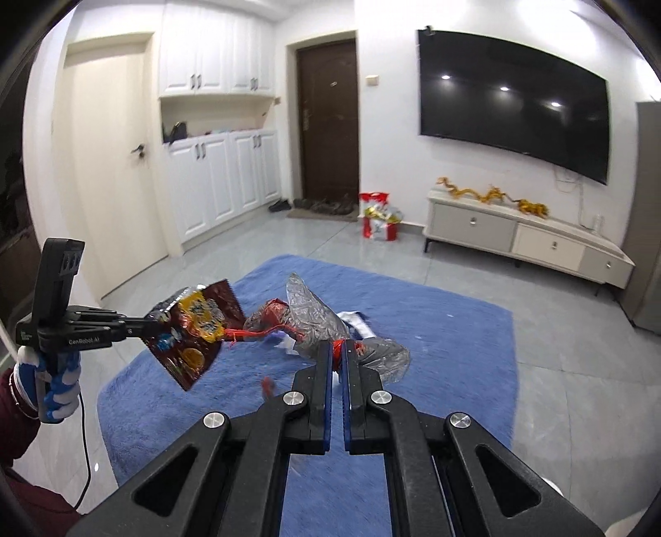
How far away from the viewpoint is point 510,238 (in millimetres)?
1392

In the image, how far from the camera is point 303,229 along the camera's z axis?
7.221 ft

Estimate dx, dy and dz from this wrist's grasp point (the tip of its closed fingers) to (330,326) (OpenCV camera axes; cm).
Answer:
(-0.4, -1.1, 1.7)

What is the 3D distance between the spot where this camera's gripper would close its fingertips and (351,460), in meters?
0.20

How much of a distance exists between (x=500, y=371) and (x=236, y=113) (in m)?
2.89

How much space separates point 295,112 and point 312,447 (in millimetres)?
3105

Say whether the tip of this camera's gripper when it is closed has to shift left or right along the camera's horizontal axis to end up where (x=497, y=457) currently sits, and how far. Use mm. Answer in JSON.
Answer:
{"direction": "right", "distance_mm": 44}

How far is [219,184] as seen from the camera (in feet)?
6.61

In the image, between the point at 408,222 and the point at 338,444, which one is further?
the point at 408,222

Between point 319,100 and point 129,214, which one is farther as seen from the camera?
point 319,100

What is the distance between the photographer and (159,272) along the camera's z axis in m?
1.65

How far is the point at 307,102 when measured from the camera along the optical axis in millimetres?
2362

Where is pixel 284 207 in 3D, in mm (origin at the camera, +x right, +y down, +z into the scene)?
(-575, -834, 2758)

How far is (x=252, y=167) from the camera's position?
2322 millimetres

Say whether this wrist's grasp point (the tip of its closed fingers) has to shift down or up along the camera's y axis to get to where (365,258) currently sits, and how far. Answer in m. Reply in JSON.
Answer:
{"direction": "up", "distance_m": 0.193}

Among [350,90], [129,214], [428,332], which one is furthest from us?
[350,90]

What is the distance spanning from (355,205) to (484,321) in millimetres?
2315

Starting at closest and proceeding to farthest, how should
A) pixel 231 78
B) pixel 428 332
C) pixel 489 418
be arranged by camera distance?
pixel 489 418 → pixel 428 332 → pixel 231 78

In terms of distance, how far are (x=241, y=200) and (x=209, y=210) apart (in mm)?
411

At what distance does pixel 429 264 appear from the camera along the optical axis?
1.59 metres

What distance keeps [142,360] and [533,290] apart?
6.205 feet

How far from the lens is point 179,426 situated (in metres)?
0.27

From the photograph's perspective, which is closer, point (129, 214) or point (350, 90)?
point (129, 214)

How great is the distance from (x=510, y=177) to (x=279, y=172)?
2369mm

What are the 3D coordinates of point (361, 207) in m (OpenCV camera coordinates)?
(0.213, -0.615, 2.044)

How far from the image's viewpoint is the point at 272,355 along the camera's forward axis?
39.2 centimetres

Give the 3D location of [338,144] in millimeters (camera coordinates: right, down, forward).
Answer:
(29, -1480, 2474)
